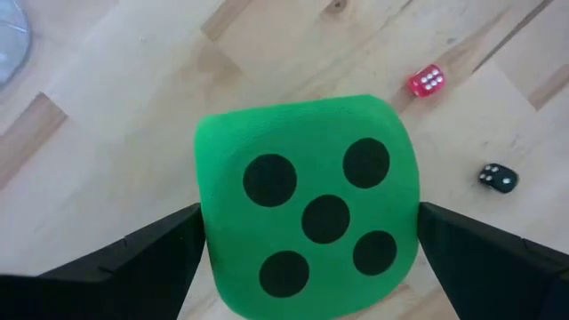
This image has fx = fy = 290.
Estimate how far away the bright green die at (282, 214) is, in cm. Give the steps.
Actual size ≈ 7.4 cm
Edge pixels: (205, 224), (419, 198)
Size in the image = √((419 - 205)² + (224 - 198)²) = 216 px
Distance = focal length × actual size / size in the image = 290 × 7.4 / 216 = 9.9 cm
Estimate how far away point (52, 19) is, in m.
0.169
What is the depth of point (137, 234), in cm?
7.7
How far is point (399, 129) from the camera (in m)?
0.097
